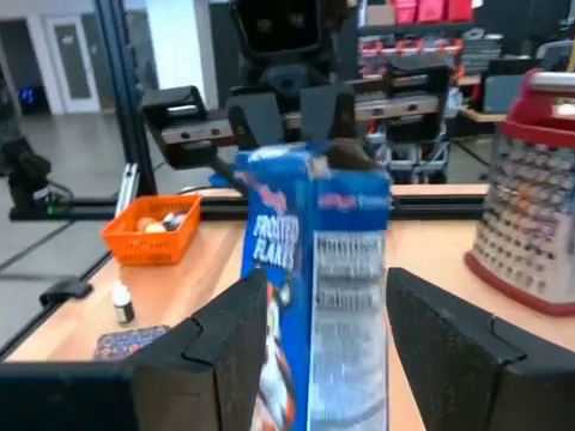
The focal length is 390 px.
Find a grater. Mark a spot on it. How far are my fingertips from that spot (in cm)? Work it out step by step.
Where the fingertips would meet: pixel (326, 283), depth ≈ 10.9 cm
Grater: pixel (543, 255), depth ≈ 41.1 cm
Forward = object depth − fingertip depth = 41.1 − 10.9 = 30.2 cm
Right of the fingertips ≈ 26.2 cm
Down from the fingertips ≈ 2.2 cm
Distance = √(forward² + right² + down²) = √(30.2² + 26.2² + 2.2²) = 40.0 cm
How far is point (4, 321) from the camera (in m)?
1.81
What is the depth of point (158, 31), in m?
4.74
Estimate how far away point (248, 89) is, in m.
0.23
